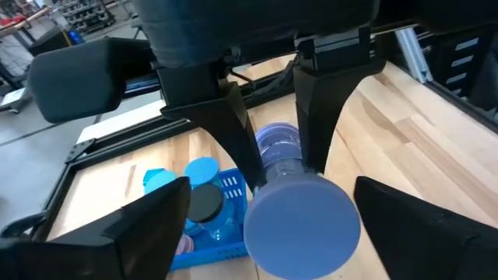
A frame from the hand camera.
### Where does the blue tray seen at <226, 234> sit relative to the end effector, in its frame, along all three axes, in metres?
Estimate: 0.040 m to the left, 0.154 m down and 0.152 m forward.

